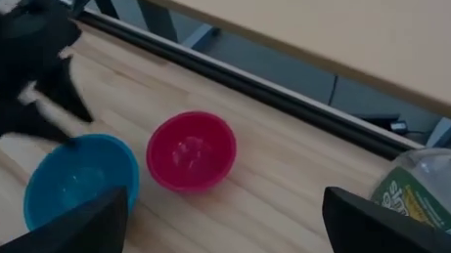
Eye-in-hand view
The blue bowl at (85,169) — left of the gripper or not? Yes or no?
Yes.
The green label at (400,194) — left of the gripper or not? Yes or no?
No.
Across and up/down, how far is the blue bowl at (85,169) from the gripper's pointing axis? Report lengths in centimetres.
It's 16.8 cm left and 13.7 cm down.
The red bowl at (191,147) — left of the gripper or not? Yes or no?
Yes.
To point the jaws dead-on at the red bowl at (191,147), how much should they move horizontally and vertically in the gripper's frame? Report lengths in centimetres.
It's 1.8 cm left and 10.5 cm down in the gripper's frame.
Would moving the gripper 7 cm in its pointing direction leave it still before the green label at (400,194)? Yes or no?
Yes.
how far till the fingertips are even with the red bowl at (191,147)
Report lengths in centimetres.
31.7 cm from the fingertips.
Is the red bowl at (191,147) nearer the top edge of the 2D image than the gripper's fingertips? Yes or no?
Yes.
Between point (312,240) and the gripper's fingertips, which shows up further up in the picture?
The gripper's fingertips are further up in the picture.
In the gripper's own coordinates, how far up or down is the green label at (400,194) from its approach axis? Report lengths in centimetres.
Move the gripper 8.7 cm down.
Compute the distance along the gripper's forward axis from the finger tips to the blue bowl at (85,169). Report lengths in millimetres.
Something like 314 mm.
